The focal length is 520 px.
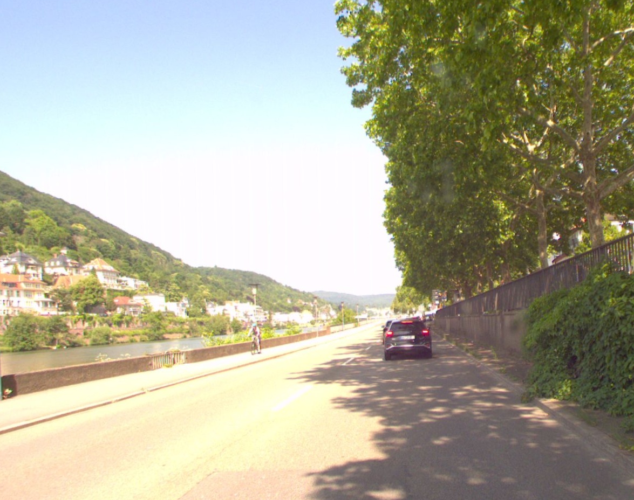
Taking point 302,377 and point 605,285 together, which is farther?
point 302,377

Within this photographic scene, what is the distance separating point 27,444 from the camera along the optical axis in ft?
27.5

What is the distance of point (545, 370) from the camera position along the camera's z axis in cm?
920

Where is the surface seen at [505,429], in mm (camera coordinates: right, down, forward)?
(2494, 2335, 6380)

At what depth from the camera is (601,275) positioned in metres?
8.04

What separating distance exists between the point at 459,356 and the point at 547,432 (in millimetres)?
13532

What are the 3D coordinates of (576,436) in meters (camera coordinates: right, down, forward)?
(3.18, 2.23, 5.75)

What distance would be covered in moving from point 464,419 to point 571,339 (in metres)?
2.54

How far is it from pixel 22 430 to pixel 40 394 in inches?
205

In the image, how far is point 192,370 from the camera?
2014 centimetres

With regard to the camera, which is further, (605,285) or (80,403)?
(80,403)

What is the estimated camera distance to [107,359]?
66.0 ft

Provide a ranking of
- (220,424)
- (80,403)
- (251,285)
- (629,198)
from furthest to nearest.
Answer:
(251,285) > (629,198) > (80,403) > (220,424)

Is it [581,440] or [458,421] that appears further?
[458,421]

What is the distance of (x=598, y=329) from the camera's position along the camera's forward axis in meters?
6.72

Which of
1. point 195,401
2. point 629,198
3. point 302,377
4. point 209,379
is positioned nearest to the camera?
point 195,401

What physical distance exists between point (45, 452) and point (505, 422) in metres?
6.37

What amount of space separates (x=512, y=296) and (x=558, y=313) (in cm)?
840

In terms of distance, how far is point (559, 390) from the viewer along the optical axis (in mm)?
7638

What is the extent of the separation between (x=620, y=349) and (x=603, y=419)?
57.0 inches

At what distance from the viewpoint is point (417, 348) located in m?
18.1

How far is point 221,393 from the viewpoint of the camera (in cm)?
1297

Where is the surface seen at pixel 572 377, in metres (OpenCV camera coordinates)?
(4.64, 2.26, 8.63)
